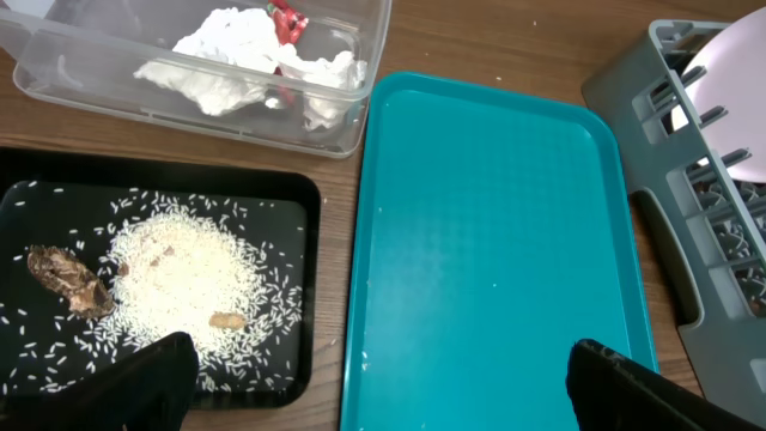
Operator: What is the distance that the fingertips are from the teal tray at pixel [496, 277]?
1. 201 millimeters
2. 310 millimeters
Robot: 2
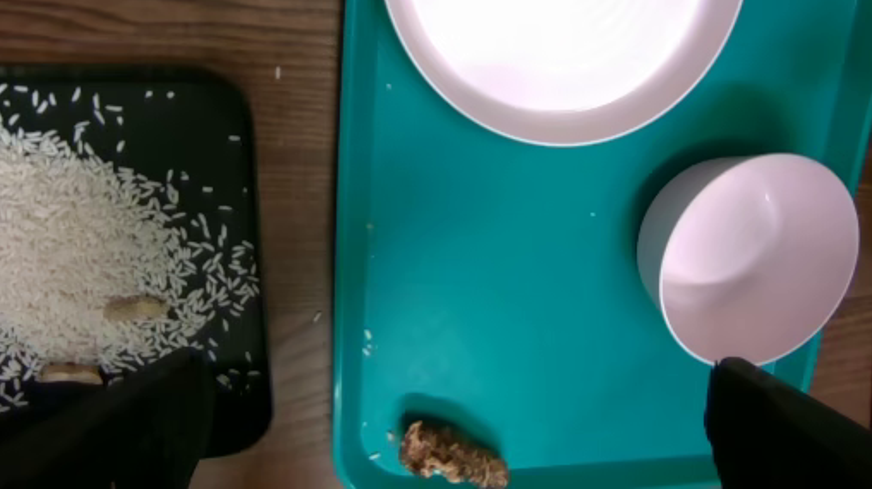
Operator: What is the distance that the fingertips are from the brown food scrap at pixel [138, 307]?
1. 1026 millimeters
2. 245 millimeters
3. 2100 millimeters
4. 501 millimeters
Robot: 2
